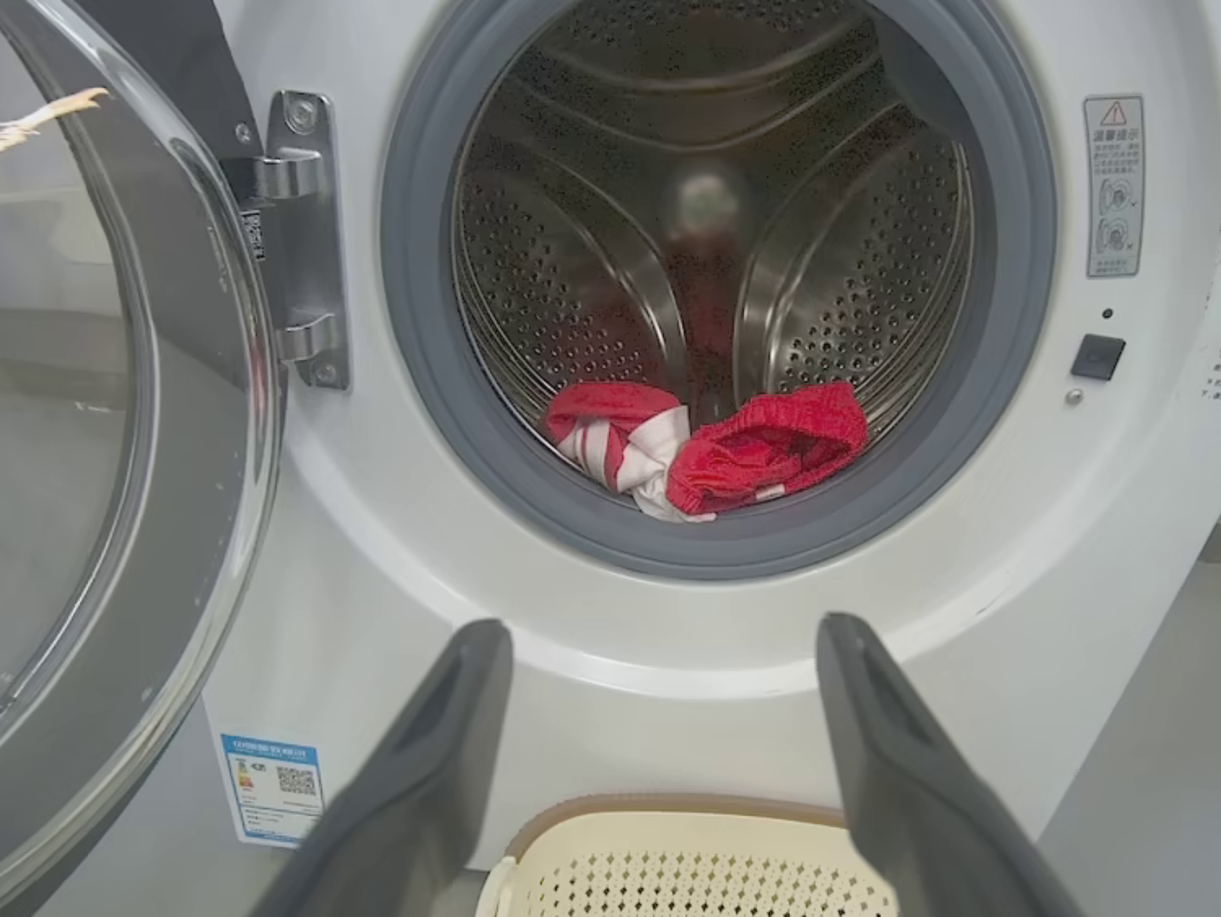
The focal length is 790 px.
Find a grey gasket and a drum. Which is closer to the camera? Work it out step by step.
Grey gasket: at (1002, 235), depth ≈ 37.9 cm
Drum: at (710, 184), depth ≈ 68.3 cm
Comparison: 37.9 < 68.3
Closer to the camera: grey gasket
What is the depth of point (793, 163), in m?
0.662
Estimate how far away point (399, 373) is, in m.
0.427
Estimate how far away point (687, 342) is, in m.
0.754
